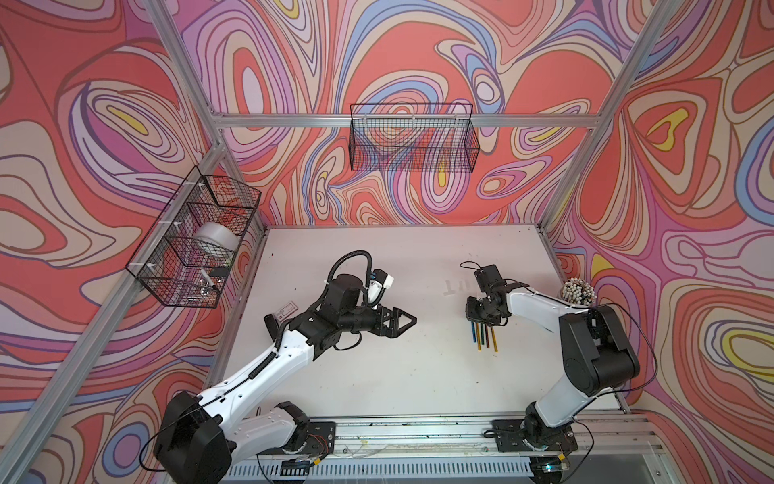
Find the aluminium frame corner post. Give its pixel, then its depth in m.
(261, 224), 1.223 m
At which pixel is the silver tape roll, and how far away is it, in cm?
(220, 241), 73.9 cm
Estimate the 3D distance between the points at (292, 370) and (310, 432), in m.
0.347
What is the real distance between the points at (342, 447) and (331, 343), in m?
0.342
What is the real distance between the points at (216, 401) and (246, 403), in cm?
4.1
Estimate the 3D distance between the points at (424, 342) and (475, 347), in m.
0.155
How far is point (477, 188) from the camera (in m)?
1.138
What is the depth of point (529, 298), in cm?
62.5
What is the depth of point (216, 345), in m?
0.953
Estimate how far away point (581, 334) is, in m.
0.482
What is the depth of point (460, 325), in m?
0.942
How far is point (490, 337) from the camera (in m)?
0.923
